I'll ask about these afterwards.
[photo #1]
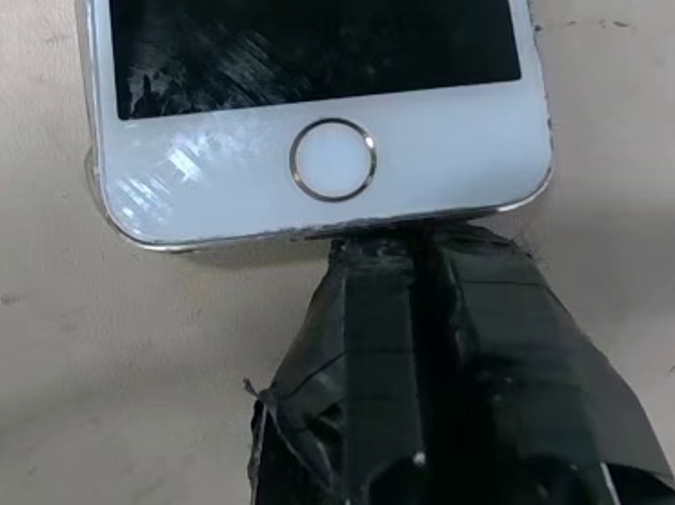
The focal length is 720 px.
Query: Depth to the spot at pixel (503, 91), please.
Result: 0.089 m
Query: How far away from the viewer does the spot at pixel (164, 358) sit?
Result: 0.095 m
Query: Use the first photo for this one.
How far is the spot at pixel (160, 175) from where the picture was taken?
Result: 0.085 m
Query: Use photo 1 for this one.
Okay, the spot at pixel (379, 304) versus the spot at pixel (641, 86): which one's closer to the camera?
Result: The spot at pixel (379, 304)
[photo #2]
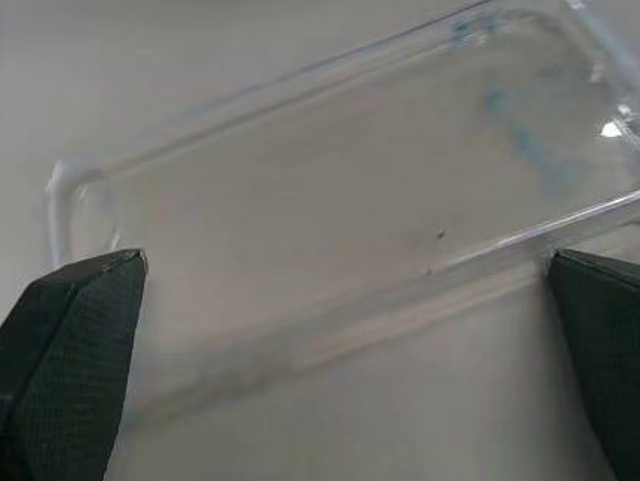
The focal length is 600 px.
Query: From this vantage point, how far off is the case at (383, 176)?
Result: 0.112 m
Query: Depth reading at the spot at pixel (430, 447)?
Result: 0.090 m
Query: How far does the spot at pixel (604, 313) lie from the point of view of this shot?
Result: 0.081 m
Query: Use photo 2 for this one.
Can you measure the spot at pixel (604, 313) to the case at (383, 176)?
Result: 0.046 m
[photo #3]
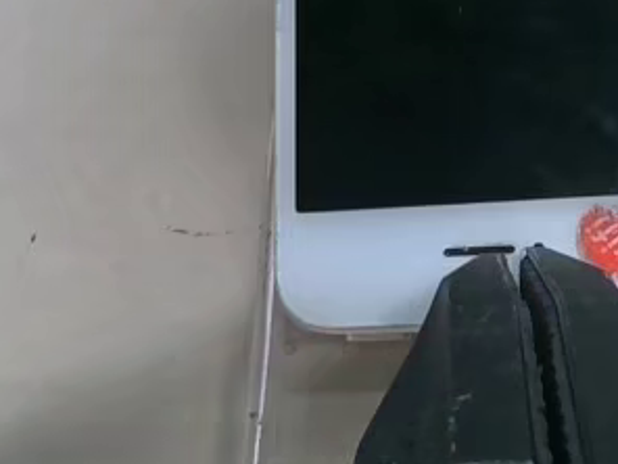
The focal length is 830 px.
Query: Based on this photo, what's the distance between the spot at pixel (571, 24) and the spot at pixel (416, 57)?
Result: 0.021 m
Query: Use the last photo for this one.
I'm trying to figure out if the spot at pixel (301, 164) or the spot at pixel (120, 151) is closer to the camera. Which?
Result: The spot at pixel (301, 164)
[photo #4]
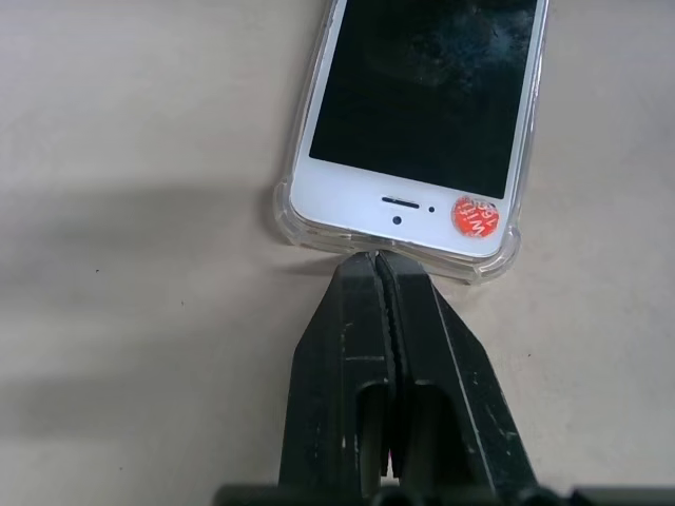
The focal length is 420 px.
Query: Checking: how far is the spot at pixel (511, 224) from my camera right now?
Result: 0.105 m
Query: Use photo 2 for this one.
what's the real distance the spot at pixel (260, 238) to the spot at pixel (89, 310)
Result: 0.040 m
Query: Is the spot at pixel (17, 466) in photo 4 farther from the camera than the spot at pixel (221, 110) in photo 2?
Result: Nope
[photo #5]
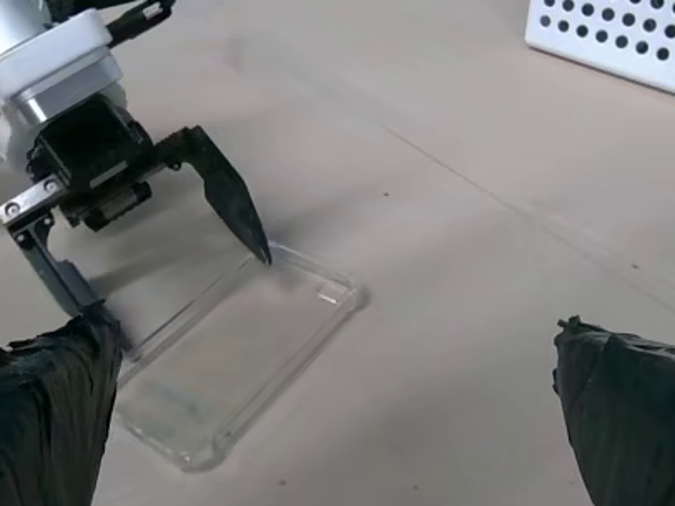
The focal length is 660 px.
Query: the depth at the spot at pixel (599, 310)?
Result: 0.296 m
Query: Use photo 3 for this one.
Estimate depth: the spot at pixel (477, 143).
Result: 0.106 m
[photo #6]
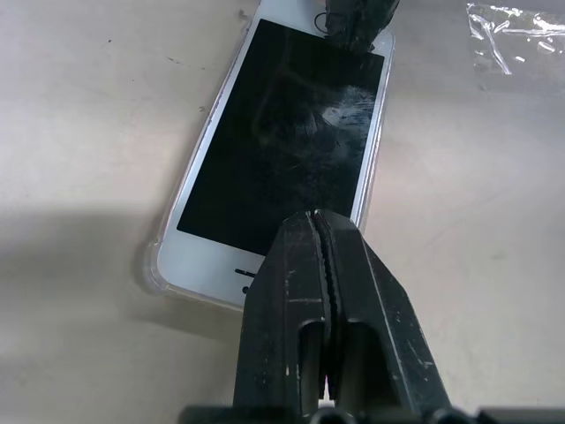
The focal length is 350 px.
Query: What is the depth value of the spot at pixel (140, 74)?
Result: 0.119 m
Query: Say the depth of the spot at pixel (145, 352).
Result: 0.087 m
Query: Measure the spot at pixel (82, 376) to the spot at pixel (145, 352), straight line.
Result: 0.015 m
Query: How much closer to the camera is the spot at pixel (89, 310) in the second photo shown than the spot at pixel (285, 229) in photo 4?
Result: 0.029 m
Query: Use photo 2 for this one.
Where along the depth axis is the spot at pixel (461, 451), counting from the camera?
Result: 0.089 m
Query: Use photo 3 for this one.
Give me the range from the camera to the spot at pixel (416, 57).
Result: 0.110 m
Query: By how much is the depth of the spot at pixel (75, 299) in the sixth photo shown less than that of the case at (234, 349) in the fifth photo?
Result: 0.185 m
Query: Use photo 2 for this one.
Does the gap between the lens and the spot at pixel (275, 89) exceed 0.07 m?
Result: Yep
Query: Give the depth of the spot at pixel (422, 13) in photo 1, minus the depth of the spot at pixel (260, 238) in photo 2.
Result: -0.021 m
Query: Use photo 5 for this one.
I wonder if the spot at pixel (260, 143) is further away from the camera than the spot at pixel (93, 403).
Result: Yep
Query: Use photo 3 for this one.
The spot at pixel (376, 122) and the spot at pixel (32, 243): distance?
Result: 0.056 m
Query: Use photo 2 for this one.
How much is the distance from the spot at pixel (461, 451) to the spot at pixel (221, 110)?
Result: 0.079 m
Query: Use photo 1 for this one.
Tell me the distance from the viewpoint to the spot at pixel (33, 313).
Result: 0.093 m
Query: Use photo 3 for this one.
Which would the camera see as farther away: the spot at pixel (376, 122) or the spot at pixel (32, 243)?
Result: The spot at pixel (32, 243)
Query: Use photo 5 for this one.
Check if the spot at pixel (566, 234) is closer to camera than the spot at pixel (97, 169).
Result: Nope
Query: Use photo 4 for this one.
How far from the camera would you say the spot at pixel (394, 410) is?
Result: 0.062 m
